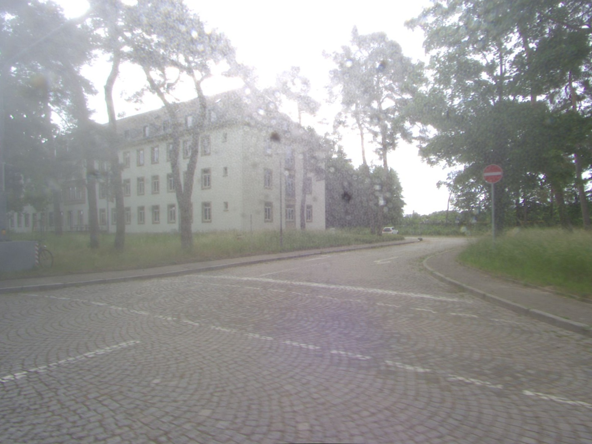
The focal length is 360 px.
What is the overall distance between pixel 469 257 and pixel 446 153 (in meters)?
4.35

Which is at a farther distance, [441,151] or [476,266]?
[441,151]

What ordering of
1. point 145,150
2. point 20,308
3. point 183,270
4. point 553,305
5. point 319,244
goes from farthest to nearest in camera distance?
point 145,150, point 319,244, point 183,270, point 20,308, point 553,305

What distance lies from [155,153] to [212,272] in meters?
37.5

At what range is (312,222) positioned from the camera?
158 ft

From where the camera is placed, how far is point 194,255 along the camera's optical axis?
16300 millimetres

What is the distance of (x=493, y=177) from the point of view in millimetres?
11732

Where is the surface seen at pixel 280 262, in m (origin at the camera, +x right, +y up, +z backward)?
(-0.65, -1.70, -15.91)

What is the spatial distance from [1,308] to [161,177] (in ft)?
131

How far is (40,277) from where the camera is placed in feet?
37.5

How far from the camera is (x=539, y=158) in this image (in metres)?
14.9

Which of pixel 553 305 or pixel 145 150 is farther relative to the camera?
pixel 145 150

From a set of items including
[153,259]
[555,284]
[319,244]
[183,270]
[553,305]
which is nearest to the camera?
[553,305]

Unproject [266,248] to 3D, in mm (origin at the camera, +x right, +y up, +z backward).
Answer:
(-1602, -1409, -20140)

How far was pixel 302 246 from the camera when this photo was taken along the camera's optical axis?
2248cm

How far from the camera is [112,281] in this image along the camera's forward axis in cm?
1131

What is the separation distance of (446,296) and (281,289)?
382 centimetres

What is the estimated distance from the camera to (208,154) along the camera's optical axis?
1581 inches

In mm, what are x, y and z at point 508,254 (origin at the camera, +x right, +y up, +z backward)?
(6035, -875, -9966)

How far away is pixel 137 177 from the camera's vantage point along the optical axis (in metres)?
47.7

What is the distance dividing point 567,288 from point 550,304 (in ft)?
3.55

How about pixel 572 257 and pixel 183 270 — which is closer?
pixel 572 257

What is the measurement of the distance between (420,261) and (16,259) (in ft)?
50.5
